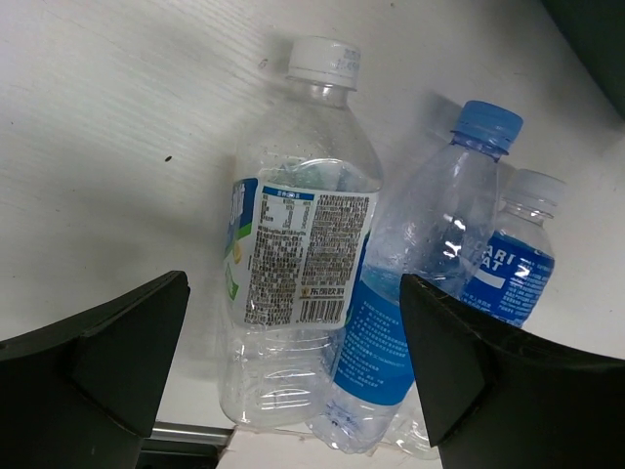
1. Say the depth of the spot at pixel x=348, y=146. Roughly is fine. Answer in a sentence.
The depth is 16 cm.
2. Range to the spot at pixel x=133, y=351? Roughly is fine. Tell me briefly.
About 10 cm from the camera.
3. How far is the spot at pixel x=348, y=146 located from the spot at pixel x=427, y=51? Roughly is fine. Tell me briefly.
Somewhere around 10 cm.
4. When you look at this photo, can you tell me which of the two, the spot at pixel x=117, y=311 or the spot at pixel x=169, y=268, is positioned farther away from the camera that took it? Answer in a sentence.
It's the spot at pixel x=169, y=268.
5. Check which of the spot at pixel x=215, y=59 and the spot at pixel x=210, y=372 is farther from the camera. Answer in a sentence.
That's the spot at pixel x=210, y=372.
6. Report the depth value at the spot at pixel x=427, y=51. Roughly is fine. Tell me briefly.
Around 21 cm.
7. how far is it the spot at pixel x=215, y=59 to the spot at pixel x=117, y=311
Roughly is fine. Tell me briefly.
About 13 cm.
